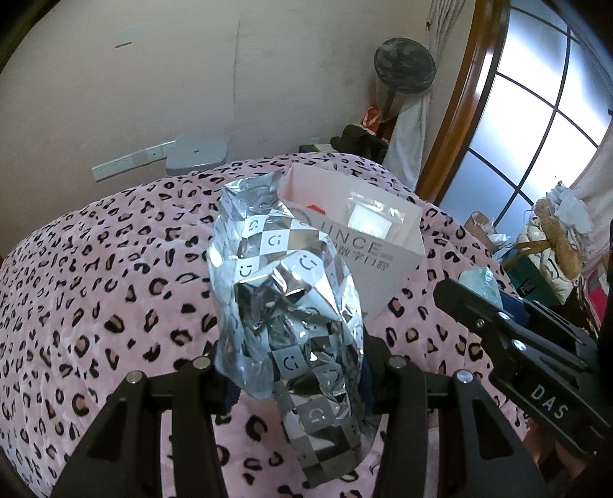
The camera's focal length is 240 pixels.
In the comparison between the surface at (283,213) and the surface at (357,86), the closer to the camera is the surface at (283,213).
Of the surface at (395,143) and the surface at (500,256), the shallower in depth is the surface at (500,256).
The estimated depth of the surface at (322,223) from the camera is 258 mm.
Measured from the camera, the surface at (159,204) is 484 mm away.
The segment joining the surface at (159,204) and the surface at (283,213) has a length of 512 mm.
From the viewpoint of this photo, the surface at (172,288) is 335 mm away.
